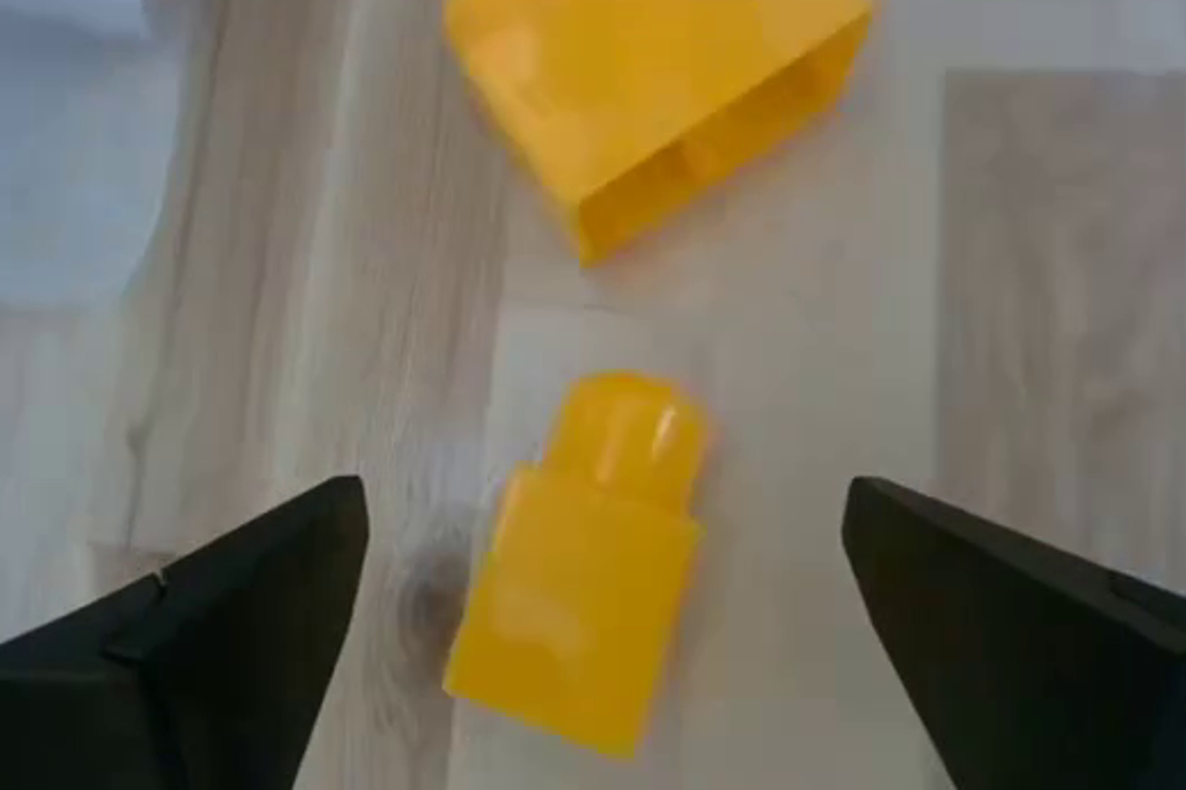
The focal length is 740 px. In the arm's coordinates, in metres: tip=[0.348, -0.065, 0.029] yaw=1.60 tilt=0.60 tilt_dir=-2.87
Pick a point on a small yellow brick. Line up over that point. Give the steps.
Small yellow brick: pixel (580, 573)
Going straight down, the gripper lands at: (623, 520)
Gap right in the picture: about -0.008 m
Gap up in the picture: about -0.009 m
Picture right, in the arm's axes = (cos(yaw), sin(yaw)) = (cos(1.60), sin(1.60)) = (-0.029, 1.000)
Picture up, in the arm's axes = (-sin(yaw), cos(yaw)) = (-1.000, -0.029)
Move = gap right * picture right + gap up * picture up = -0.008 * (-0.029, 1.000) + (-0.009) * (-1.000, -0.029) = (0.009, -0.008) m
Target = tip + move = (0.348, -0.065) + (0.009, -0.008) = (0.357, -0.073) m
Distance to move = sqrt(0.009^2 + (-0.008)^2) = 0.012 m
Lined up before moving (within 0.02 m)? 0.012 < 0.02, so yes
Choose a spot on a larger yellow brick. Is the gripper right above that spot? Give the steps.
Larger yellow brick: pixel (658, 81)
Going straight down, the gripper lands at: (623, 520)
Gap right in the picture: about 0.008 m
Gap up in the picture: about 0.073 m
Picture right, in the arm's axes = (cos(yaw), sin(yaw)) = (cos(1.60), sin(1.60)) = (-0.029, 1.000)
Picture up, in the arm's axes = (-sin(yaw), cos(yaw)) = (-1.000, -0.029)
Move = gap right * picture right + gap up * picture up = 0.008 * (-0.029, 1.000) + 0.073 * (-1.000, -0.029) = (-0.073, 0.006) m
Target = tip + move = (0.348, -0.065) + (-0.073, 0.006) = (0.275, -0.059) m
Distance to move = sqrt((-0.073)^2 + 0.006^2) = 0.073 m
Lined up (within 0.02 m)? 0.073 >= 0.02, so no
